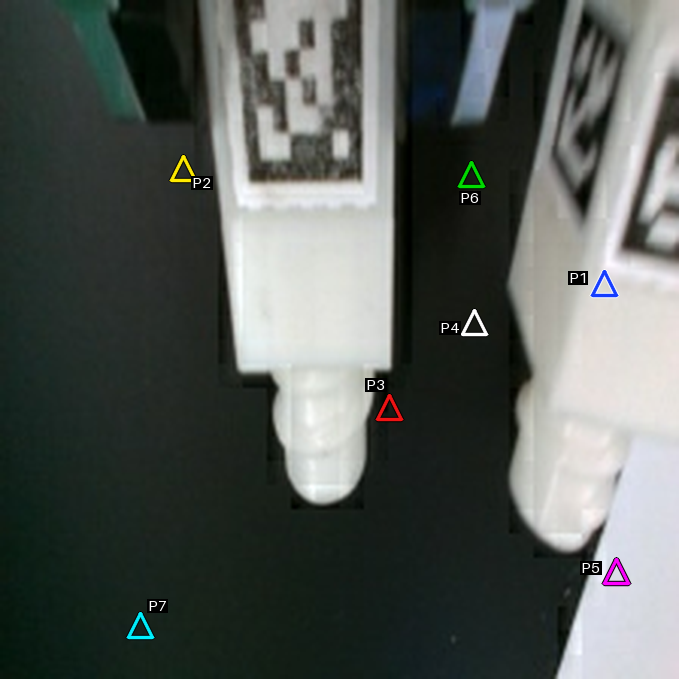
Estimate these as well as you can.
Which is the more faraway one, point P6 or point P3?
Point P3
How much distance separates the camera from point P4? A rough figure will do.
12 cm
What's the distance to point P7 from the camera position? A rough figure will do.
17 cm
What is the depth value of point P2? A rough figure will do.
12 cm
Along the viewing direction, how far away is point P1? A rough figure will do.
9 cm
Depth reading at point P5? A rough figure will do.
15 cm
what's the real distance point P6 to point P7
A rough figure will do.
14 cm
